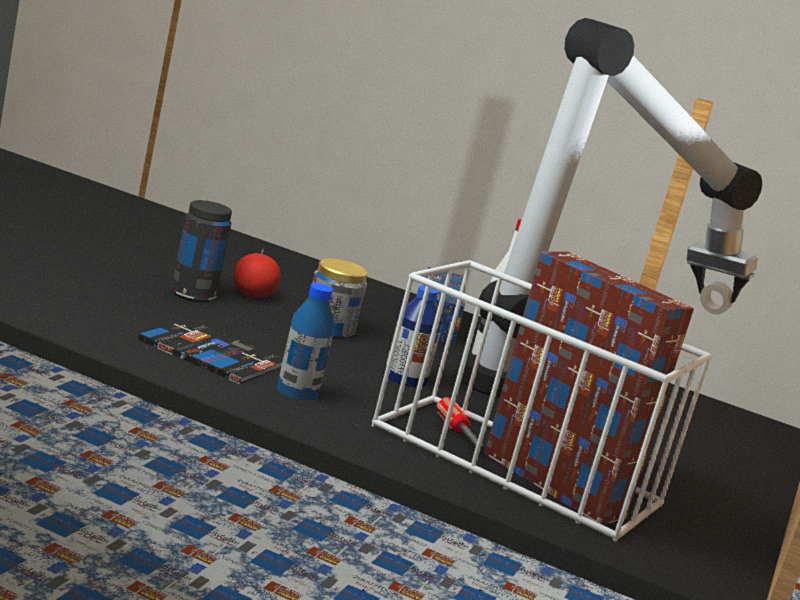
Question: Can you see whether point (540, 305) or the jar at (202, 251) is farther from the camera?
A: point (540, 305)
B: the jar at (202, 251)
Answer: B

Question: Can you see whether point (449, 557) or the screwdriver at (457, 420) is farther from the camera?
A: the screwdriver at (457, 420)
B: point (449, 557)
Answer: B

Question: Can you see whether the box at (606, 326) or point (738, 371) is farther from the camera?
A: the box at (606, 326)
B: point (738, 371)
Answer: B

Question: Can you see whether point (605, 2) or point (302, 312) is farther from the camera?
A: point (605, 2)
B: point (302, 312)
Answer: A

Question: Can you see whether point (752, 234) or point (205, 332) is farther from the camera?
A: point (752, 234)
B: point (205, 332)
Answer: A

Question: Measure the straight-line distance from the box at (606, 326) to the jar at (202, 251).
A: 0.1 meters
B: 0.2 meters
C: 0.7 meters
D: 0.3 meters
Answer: C

